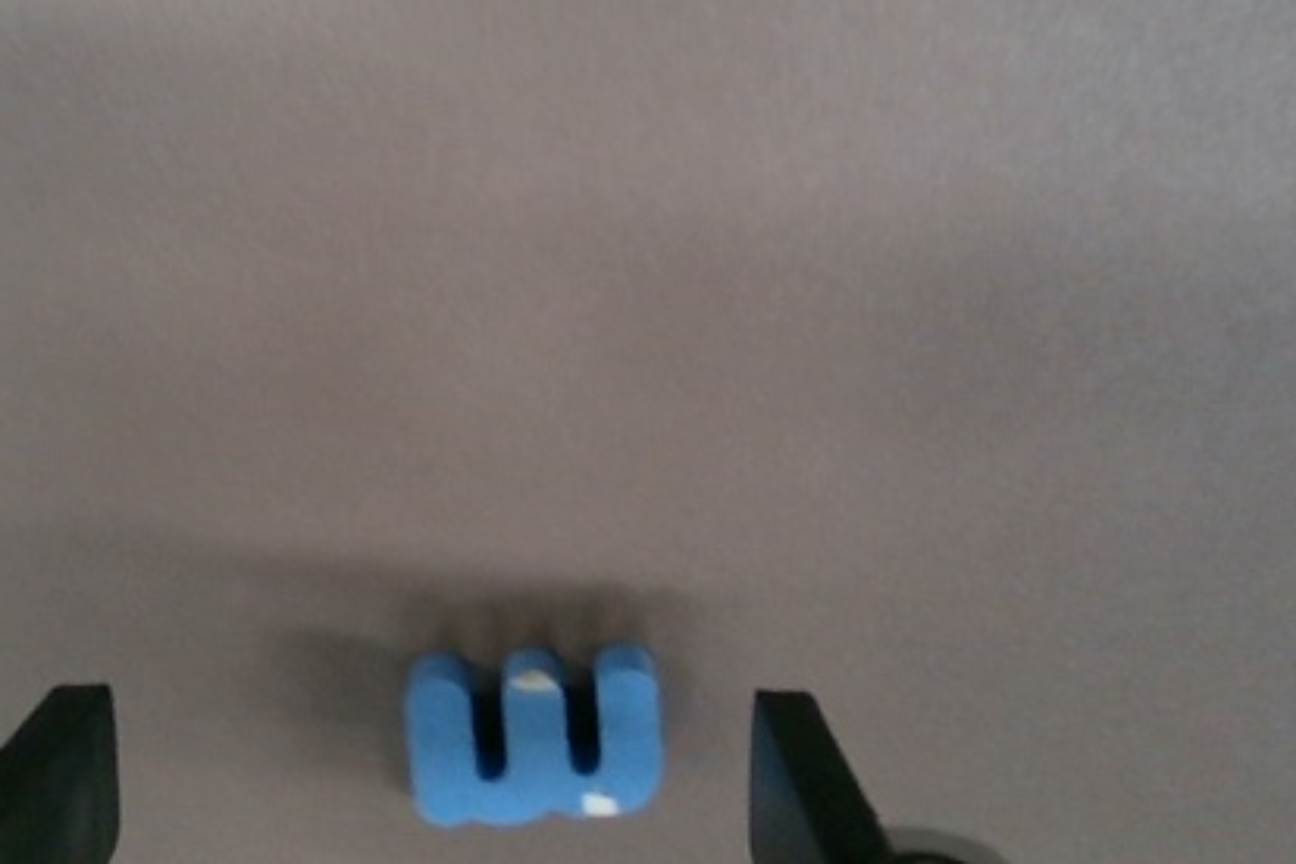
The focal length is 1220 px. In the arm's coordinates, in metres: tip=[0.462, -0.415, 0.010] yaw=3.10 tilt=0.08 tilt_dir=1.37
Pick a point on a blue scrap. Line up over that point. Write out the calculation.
Blue scrap: pixel (508, 749)
Spot straight below the gripper: (436, 732)
Error right in the picture: about 0.010 m
Error up in the picture: about -0.004 m
Picture right, in the arm's axes = (cos(yaw), sin(yaw)) = (cos(3.10), sin(3.10)) = (-0.999, 0.042)
Picture up, in the arm's axes = (-sin(yaw), cos(yaw)) = (-0.042, -0.999)
Move = error right * picture right + error up * picture up = 0.010 * (-0.999, 0.042) + (-0.004) * (-0.042, -0.999) = (-0.010, 0.004) m
Target = tip + move = (0.462, -0.415) + (-0.010, 0.004) = (0.452, -0.411) m
Length of the move = sqrt((-0.010)^2 + 0.004^2) = 0.011 m
Lined up to begin with (within 0.02 m)? 0.011 < 0.02, so yes
